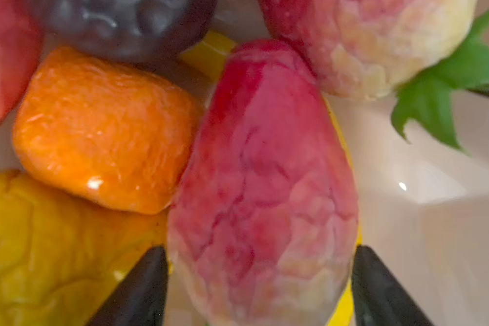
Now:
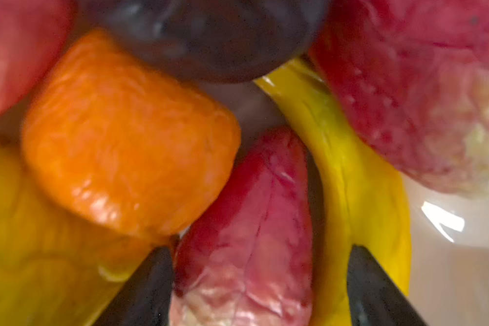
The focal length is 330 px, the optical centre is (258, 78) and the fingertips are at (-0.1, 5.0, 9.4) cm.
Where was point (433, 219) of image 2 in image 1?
[395, 178]
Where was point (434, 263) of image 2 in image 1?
[405, 228]
